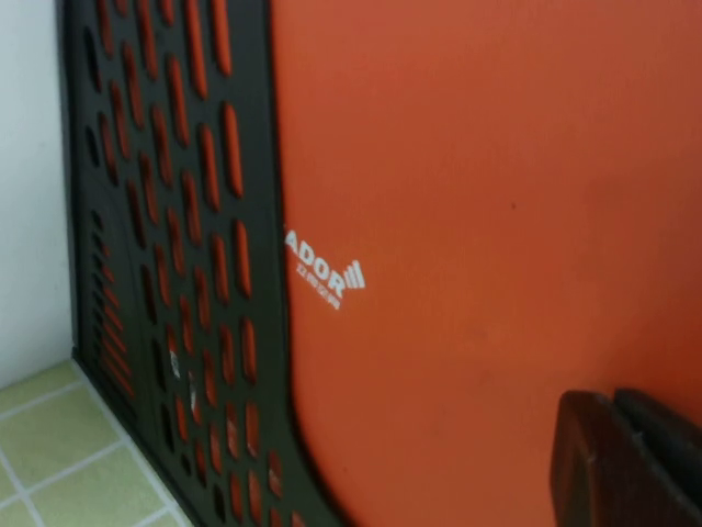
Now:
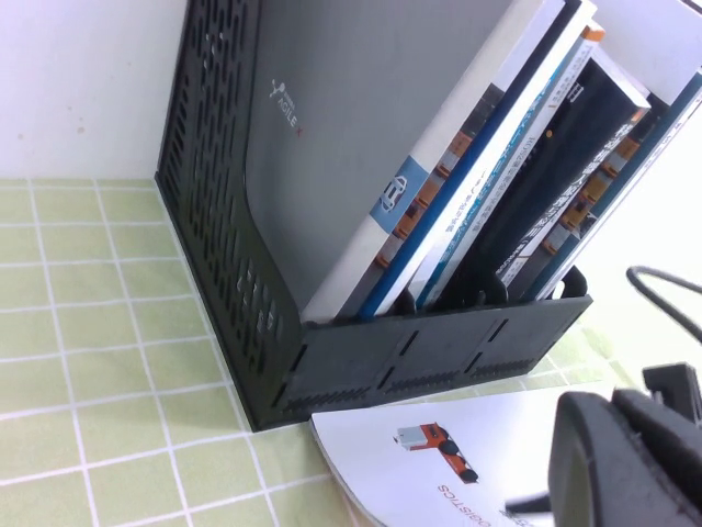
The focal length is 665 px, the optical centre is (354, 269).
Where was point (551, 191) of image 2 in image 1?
out of view
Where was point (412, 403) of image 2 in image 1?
out of view
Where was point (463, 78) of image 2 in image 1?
out of view
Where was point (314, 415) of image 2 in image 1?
out of view
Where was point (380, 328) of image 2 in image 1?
out of view
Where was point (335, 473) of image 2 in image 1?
out of view
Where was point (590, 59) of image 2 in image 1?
out of view
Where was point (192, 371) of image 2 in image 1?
out of view
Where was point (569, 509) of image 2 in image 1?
on the gripper
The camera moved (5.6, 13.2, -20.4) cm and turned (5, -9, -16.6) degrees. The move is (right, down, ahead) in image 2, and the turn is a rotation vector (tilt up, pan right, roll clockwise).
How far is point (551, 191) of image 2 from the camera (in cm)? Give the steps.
Same point in image 1: out of view, so can't triangulate
Depth ≈ 42.7 cm
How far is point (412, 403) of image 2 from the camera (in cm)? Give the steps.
Same point in image 1: out of view, so can't triangulate
Depth ≈ 50.8 cm
